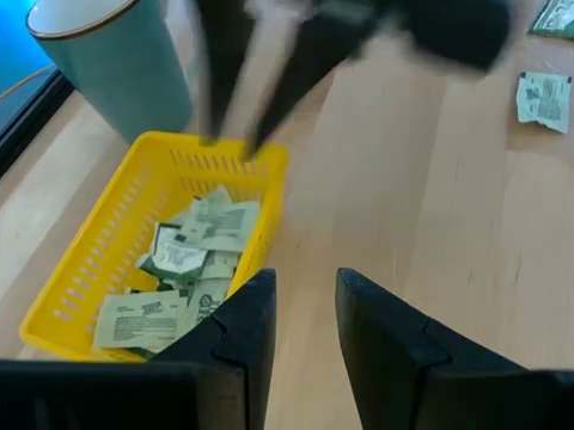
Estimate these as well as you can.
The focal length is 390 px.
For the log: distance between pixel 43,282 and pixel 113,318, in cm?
9.2 cm.

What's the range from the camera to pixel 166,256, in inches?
9.7 in.

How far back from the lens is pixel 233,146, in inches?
9.8 in.

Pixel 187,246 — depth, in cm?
24.9 cm.

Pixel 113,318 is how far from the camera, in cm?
23.1 cm.

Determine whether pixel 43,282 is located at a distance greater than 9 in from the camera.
Yes.

